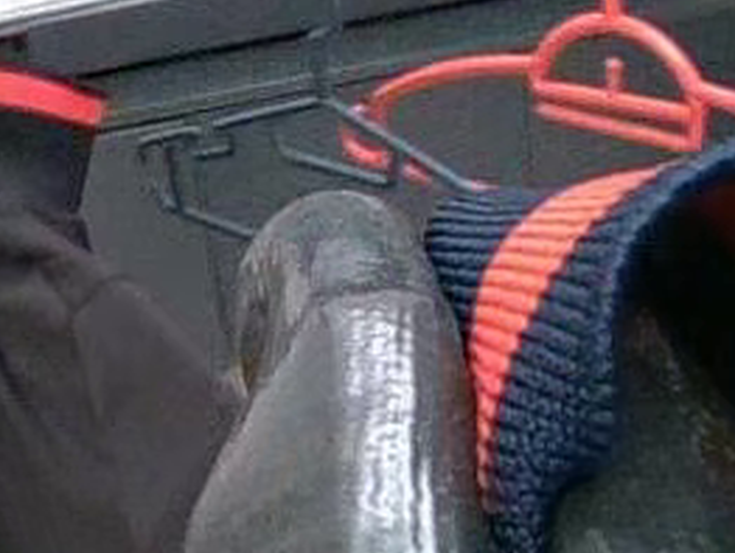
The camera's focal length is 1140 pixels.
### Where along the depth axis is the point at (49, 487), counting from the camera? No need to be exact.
51cm

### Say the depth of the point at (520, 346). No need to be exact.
7cm

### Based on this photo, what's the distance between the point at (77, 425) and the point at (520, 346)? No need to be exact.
45cm

